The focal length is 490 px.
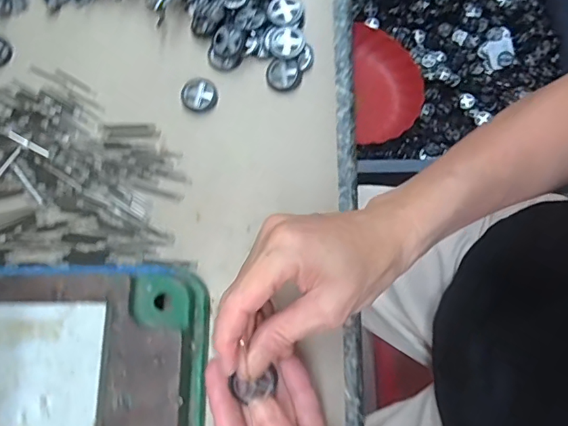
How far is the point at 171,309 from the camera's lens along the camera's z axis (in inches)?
12.77

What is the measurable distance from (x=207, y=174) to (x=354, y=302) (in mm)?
165

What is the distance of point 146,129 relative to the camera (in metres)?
0.39

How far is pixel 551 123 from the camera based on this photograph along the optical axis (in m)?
0.32

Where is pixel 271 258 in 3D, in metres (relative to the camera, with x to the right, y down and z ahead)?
(-0.006, 0.023, 0.249)

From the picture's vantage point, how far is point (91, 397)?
28.3 cm

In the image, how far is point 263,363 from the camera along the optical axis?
0.26 meters

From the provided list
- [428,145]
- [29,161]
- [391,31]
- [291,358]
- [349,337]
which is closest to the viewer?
[291,358]

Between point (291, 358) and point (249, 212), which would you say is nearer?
point (291, 358)

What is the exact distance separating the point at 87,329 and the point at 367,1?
802 millimetres

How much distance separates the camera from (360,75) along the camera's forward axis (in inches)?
34.90

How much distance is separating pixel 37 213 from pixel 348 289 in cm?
24.6

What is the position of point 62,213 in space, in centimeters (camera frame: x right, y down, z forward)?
(-16.4, 0.0, 36.9)

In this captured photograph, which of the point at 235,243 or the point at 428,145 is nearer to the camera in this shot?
the point at 235,243

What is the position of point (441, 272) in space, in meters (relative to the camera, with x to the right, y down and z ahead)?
(0.161, 0.061, 0.504)

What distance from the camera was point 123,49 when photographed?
407 mm

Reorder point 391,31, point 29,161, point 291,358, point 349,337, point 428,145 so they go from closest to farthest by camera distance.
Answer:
point 291,358 → point 349,337 → point 29,161 → point 428,145 → point 391,31

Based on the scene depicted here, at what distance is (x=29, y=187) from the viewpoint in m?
0.37

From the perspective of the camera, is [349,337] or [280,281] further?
[349,337]

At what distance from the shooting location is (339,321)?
261mm

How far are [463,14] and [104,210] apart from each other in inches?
30.09

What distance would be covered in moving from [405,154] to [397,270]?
573 millimetres

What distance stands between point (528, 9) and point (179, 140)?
761mm
